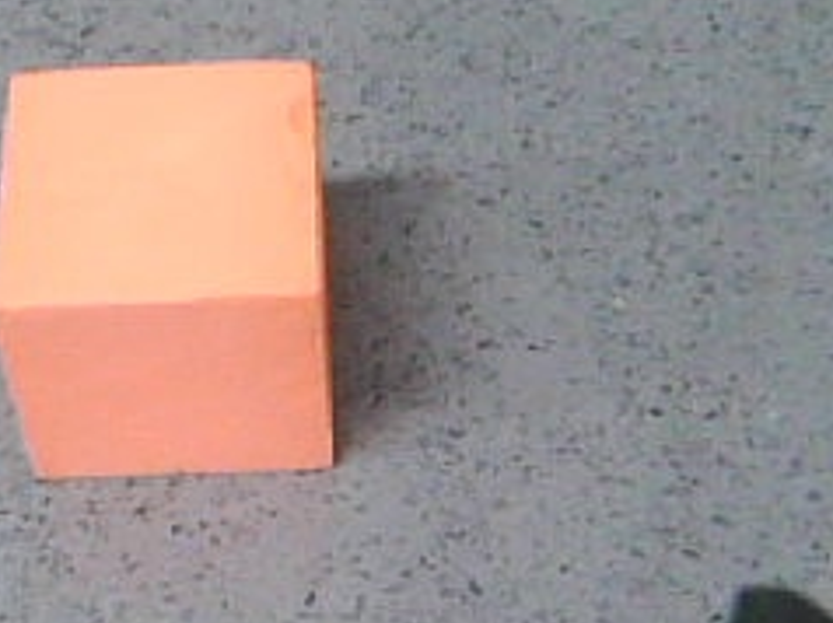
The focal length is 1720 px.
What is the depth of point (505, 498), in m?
0.342
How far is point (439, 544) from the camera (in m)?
0.337
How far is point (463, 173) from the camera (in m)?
0.395
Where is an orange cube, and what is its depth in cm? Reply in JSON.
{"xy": [155, 274], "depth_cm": 30.7}
